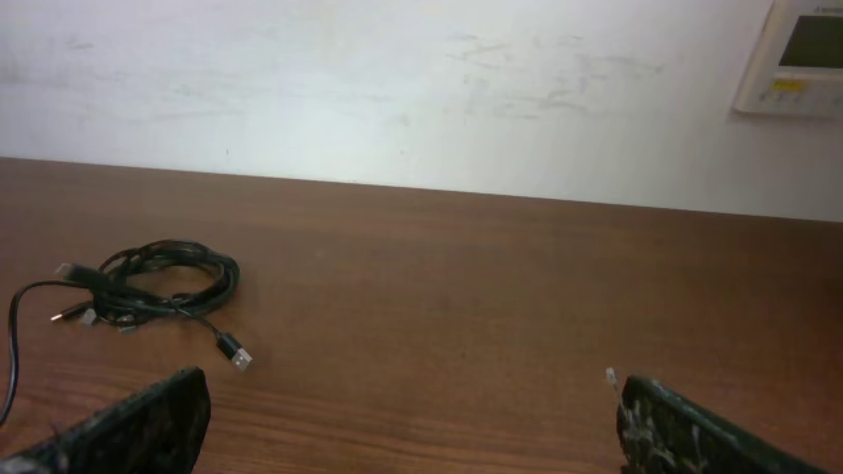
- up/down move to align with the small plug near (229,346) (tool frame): 14 cm down
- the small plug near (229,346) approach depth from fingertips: 19 cm
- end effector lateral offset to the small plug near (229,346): 14 cm left
